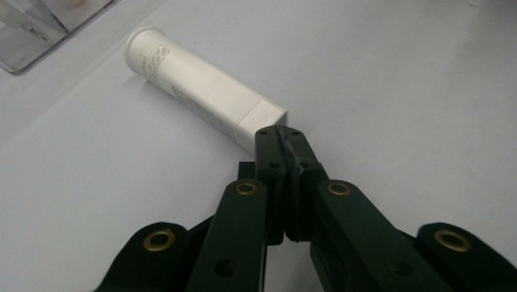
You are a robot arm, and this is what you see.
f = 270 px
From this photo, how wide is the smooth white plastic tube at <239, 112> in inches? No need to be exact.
1 inch.
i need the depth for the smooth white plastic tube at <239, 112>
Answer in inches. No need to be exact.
4 inches.
